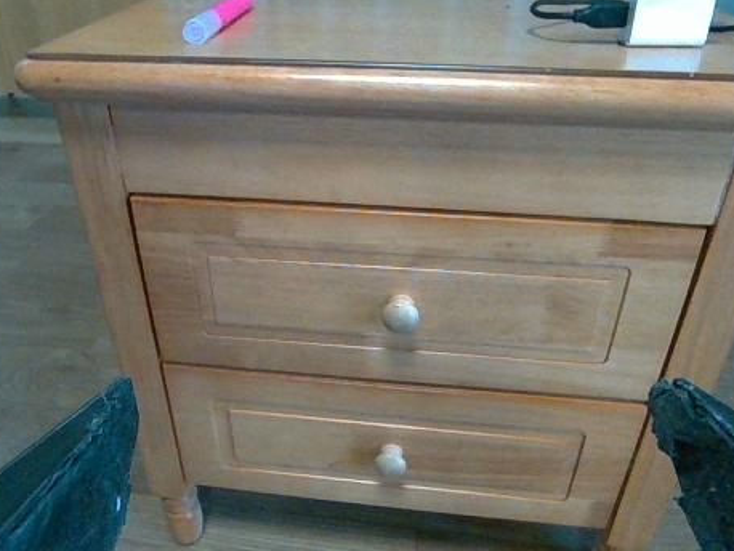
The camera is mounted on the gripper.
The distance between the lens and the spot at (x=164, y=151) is 397 mm.
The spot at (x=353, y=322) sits 460 mm from the camera.
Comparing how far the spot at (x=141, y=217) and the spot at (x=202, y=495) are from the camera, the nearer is the spot at (x=141, y=217).
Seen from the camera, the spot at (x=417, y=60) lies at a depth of 359 mm.
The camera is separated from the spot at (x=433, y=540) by 667 mm.
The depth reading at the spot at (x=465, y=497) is 556 mm.
